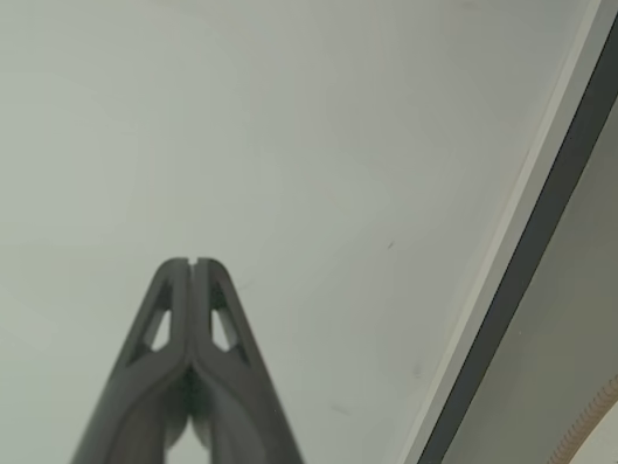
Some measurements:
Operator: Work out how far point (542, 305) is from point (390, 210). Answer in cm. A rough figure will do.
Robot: About 24 centimeters.
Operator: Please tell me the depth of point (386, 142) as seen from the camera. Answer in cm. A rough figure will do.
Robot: About 64 centimeters.
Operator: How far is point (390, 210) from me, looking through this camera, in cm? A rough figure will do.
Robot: About 68 centimeters.
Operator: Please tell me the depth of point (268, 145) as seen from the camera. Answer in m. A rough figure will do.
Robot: About 0.60 meters.
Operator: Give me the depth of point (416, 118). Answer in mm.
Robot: About 630 millimeters.
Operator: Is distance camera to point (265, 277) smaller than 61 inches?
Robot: Yes.
